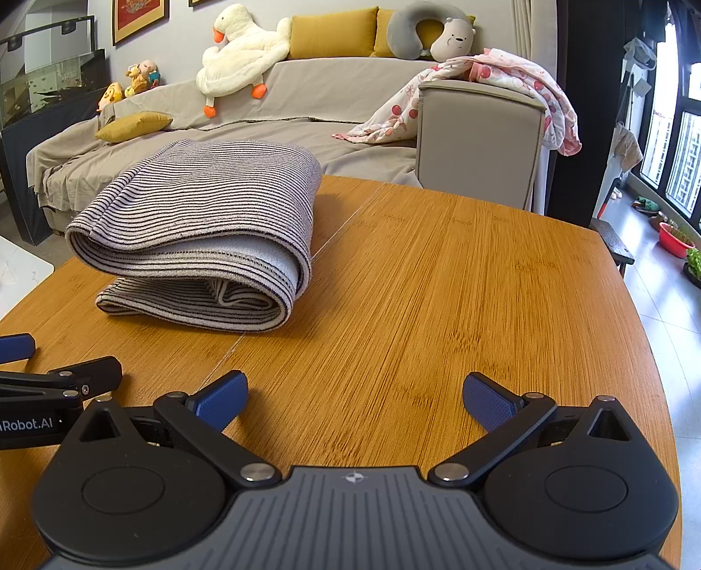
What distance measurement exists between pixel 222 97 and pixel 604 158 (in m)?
1.634

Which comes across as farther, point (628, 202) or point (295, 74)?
point (628, 202)

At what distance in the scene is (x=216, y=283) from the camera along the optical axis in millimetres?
175

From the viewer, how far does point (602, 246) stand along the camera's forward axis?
0.282 meters

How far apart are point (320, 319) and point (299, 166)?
13.1cm

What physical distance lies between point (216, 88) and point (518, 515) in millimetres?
1657

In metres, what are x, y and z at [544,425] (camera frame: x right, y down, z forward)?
(0.052, 0.037, 0.072)

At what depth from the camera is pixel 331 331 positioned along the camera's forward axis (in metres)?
0.188

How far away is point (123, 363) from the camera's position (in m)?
0.163

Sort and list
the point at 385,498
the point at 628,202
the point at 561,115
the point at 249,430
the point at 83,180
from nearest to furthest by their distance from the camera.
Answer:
1. the point at 385,498
2. the point at 249,430
3. the point at 561,115
4. the point at 83,180
5. the point at 628,202

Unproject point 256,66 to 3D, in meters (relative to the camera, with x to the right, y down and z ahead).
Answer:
(-0.412, -0.958, 1.170)

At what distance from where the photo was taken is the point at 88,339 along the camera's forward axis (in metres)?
0.177

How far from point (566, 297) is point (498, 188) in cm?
43.8

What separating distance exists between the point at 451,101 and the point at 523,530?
0.641m

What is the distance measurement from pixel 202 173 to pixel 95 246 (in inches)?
3.75

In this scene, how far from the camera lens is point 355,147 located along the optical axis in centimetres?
78.6

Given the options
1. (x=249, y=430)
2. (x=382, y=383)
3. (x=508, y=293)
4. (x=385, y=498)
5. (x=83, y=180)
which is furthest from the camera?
(x=83, y=180)

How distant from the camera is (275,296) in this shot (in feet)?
0.552

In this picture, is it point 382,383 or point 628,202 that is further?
point 628,202

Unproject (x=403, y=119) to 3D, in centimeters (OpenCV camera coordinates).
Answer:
(12.9, -41.2, 73.7)

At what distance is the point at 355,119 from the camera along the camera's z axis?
117.2 cm

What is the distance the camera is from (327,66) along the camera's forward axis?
3.698 feet

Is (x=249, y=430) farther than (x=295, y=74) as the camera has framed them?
No
